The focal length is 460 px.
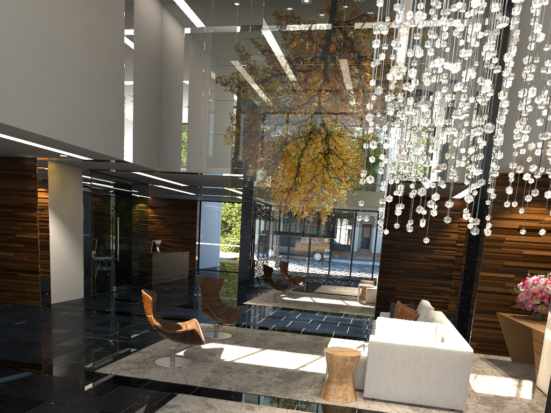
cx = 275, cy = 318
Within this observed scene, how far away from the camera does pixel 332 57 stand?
7.62 metres

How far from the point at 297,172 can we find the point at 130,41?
370 centimetres

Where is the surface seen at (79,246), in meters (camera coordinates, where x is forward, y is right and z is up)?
(10.12, -4.27, 1.57)

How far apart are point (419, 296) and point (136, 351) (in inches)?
304

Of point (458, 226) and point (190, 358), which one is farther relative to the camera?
point (458, 226)

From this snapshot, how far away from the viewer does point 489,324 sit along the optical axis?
7.31 m

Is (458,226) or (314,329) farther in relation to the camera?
(458,226)

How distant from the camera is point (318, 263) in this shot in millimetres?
9139

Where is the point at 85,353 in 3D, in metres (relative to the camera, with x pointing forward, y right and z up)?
(6.06, -2.48, -0.47)

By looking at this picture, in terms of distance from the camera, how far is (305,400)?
4852mm

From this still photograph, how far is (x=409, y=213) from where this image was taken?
11.4 m

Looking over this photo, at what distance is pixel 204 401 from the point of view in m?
4.63

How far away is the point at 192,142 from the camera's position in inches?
366

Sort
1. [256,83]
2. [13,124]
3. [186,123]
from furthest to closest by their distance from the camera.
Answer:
[186,123]
[256,83]
[13,124]

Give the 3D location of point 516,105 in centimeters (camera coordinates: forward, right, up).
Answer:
(604, 314, 276)

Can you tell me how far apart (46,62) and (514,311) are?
7.61 meters

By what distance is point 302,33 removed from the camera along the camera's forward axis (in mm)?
7664

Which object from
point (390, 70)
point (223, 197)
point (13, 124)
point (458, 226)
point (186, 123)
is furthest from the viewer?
point (223, 197)

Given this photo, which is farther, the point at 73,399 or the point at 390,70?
the point at 73,399

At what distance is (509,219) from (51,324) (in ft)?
24.3

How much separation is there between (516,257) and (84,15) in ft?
24.3

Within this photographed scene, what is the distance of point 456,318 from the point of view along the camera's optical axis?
29.2ft

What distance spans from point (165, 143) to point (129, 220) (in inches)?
125
